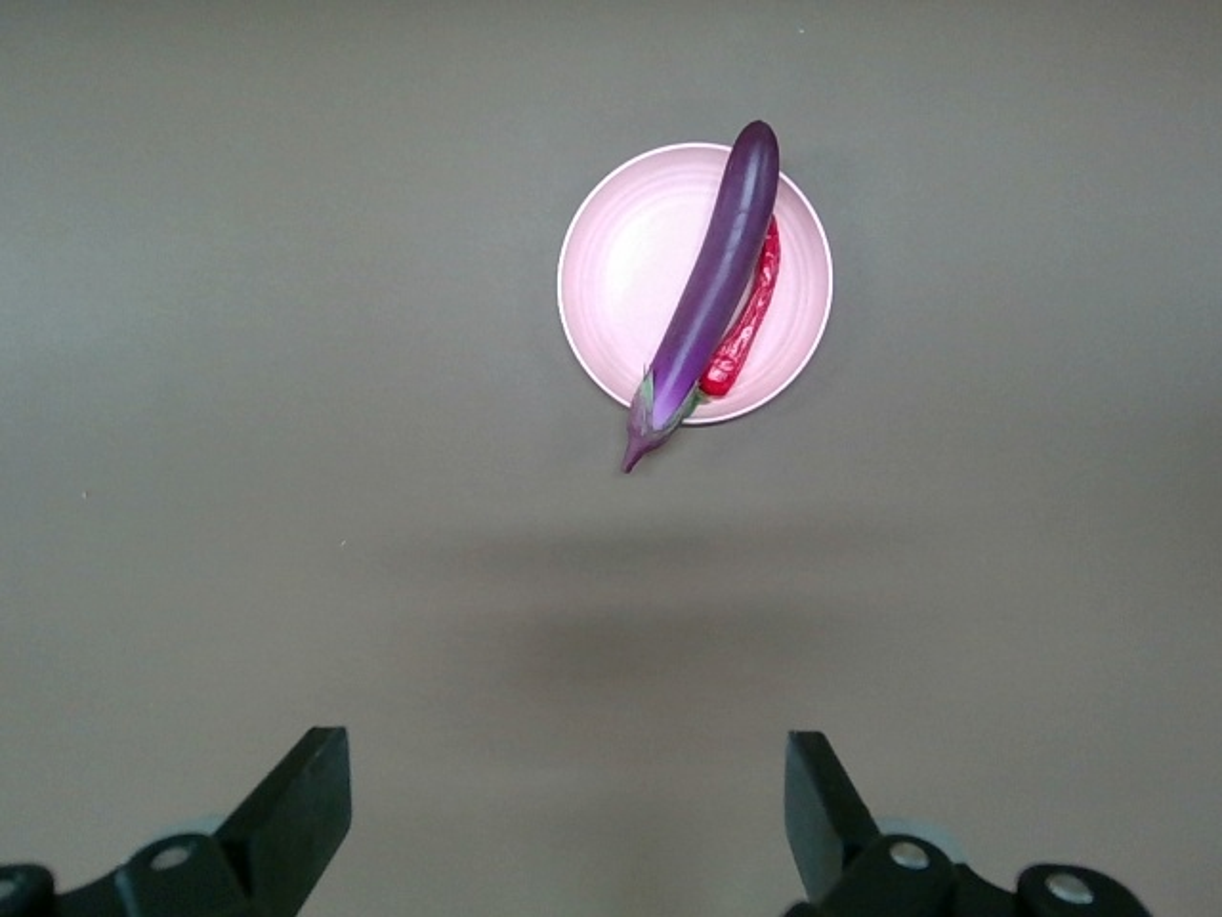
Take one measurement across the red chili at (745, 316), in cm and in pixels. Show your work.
Actual span ~ 11.8 cm
Endpoints: (711, 397), (778, 243)
Apparent span = sqrt((778 - 711)**2 + (397 - 243)**2) = 168 px
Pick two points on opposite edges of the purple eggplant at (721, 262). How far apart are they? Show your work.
Actual span ~ 22.3 cm
Endpoints: (648, 451), (772, 134)
Apparent span = sqrt((772 - 648)**2 + (451 - 134)**2) = 340 px
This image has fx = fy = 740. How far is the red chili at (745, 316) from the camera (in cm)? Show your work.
Distance from the camera = focal length * actual span / apparent span = 740 * 11.8 / 168 = 52.0 cm
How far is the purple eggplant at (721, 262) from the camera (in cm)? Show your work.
Distance from the camera = focal length * actual span / apparent span = 740 * 22.3 / 340 = 48.5 cm
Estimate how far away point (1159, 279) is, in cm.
52.8
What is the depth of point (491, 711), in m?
0.604
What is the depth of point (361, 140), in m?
0.554
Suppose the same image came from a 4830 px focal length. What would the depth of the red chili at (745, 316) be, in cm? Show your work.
Distance from the camera = focal length * actual span / apparent span = 4830 * 11.8 / 168 = 339.2 cm
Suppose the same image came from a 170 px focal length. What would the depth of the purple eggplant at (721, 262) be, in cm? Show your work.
Distance from the camera = focal length * actual span / apparent span = 170 * 22.3 / 340 = 11.2 cm
